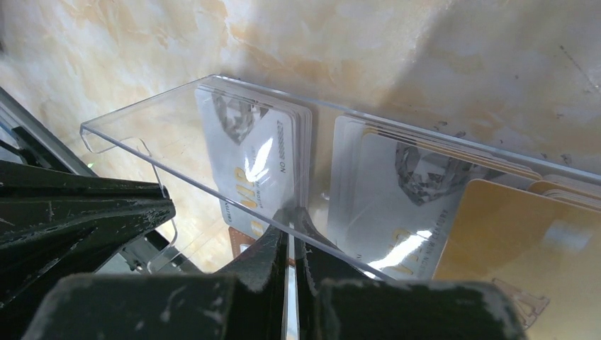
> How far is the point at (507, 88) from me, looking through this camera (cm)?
8.5 centimeters.
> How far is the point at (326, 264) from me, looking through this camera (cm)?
8.1 centimeters.
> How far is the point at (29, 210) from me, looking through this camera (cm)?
9.3 centimeters.
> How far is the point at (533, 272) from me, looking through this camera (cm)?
9.4 centimeters.
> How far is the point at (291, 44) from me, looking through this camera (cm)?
11.5 centimeters.
